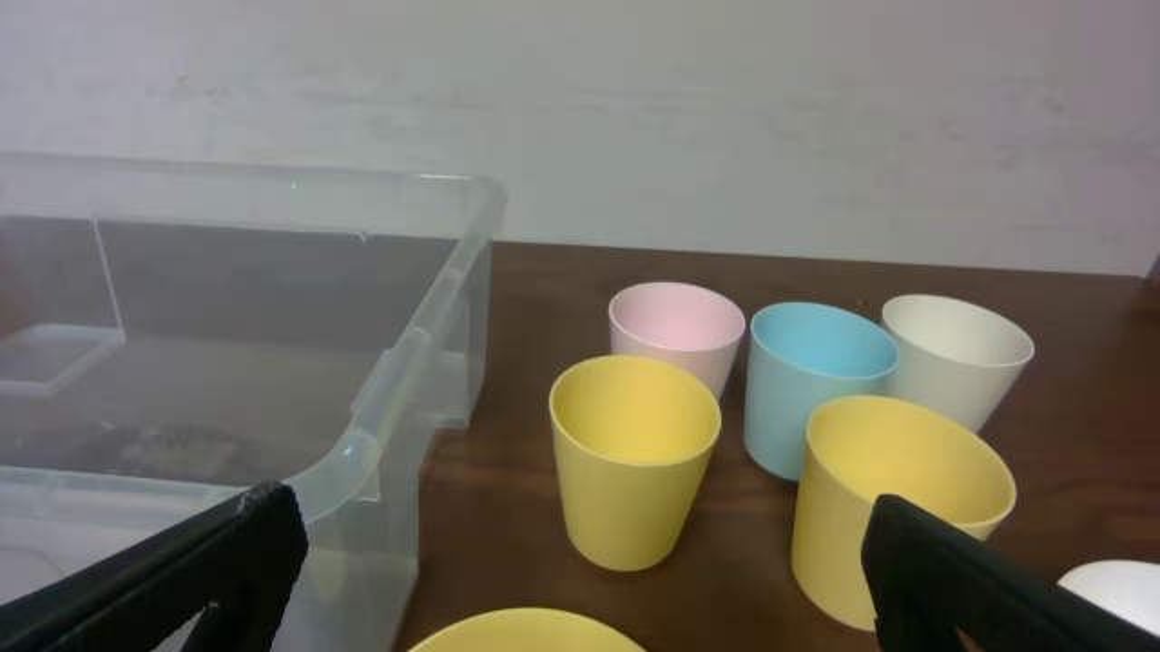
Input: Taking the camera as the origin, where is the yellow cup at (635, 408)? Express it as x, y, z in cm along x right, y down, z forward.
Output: (3.0, 4.2, 29.2)
